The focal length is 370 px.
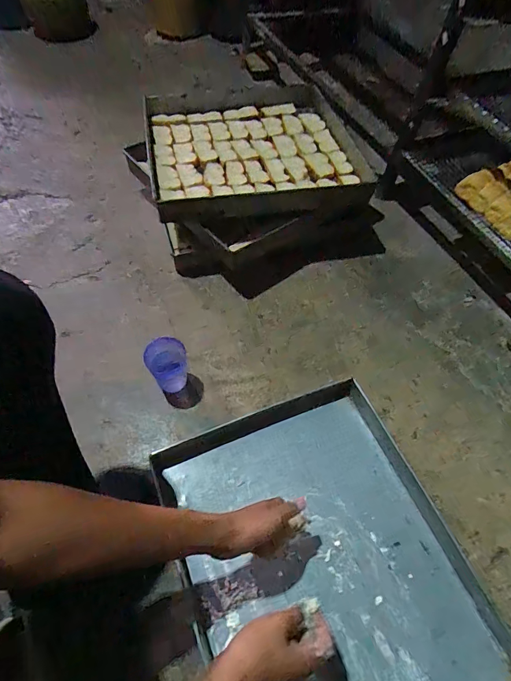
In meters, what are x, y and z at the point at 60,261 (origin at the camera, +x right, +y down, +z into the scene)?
(-0.501, -0.203, 0.963)

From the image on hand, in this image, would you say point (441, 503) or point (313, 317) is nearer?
point (441, 503)

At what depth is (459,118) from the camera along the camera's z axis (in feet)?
3.112

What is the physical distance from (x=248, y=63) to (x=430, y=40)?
0.879m

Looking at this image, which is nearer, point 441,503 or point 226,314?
point 441,503

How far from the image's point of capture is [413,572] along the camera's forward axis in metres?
0.609

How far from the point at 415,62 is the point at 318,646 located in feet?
3.748

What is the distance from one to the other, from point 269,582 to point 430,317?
0.661m

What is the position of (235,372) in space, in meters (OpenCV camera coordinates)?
(-0.042, 0.066, 0.786)

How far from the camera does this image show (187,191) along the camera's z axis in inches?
34.53

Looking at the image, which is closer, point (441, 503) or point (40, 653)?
point (40, 653)

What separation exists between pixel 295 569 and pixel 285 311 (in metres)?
0.516

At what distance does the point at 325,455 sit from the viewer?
2.301 feet

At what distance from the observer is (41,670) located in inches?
20.04

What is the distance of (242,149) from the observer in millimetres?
984

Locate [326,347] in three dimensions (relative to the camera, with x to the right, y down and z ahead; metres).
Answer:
(0.158, 0.016, 0.829)

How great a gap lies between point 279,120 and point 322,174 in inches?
11.48

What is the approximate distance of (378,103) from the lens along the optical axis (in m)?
1.015

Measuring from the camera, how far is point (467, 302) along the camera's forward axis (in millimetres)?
926

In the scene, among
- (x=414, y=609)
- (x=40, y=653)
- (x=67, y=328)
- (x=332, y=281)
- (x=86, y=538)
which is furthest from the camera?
(x=332, y=281)

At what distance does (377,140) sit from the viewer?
41.27 inches

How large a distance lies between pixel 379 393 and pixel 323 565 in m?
0.339

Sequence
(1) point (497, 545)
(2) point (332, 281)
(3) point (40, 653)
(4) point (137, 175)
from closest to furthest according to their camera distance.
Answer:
1. (3) point (40, 653)
2. (1) point (497, 545)
3. (2) point (332, 281)
4. (4) point (137, 175)
